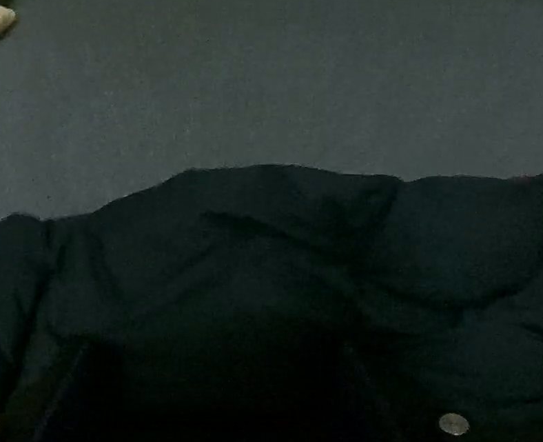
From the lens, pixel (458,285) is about 13 cm away.
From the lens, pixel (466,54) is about 30 cm away.
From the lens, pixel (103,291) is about 13 cm away.
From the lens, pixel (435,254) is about 13 cm away.
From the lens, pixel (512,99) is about 27 cm away.
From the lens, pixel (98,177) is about 20 cm away.
